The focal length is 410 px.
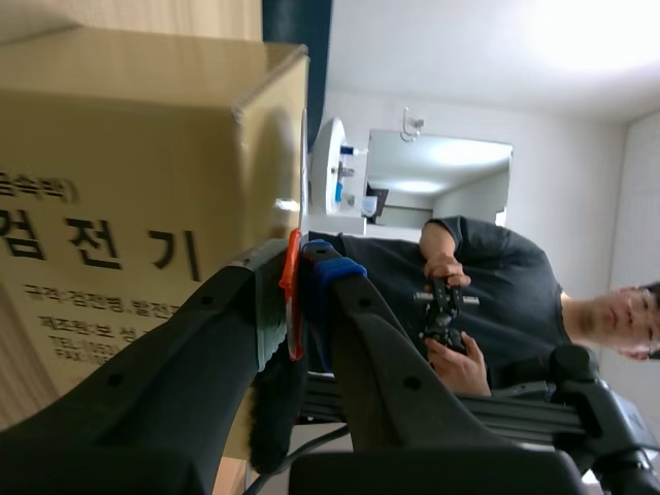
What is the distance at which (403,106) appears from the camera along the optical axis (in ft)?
8.831

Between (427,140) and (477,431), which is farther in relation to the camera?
(427,140)

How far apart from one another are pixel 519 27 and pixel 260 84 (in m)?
2.027

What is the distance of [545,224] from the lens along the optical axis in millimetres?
2622

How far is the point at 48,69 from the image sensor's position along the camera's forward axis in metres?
0.122

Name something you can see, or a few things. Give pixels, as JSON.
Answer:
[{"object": "thin red handle", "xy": [293, 295]}]

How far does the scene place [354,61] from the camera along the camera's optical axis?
7.459 ft

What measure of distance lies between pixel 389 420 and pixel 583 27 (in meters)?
2.141

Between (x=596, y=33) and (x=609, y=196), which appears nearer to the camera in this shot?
(x=596, y=33)

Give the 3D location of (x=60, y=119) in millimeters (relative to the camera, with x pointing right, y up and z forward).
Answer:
(-76, 35, 109)

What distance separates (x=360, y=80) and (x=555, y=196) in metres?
1.463

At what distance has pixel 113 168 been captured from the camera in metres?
0.116

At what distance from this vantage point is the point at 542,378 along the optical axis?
0.958 m

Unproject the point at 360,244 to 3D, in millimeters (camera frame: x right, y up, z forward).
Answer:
(68, 1, 1128)

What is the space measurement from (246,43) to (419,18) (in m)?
1.899

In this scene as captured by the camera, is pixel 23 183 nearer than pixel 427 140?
Yes

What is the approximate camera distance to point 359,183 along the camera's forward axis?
104.26 inches

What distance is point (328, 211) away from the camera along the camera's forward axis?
241.4 centimetres
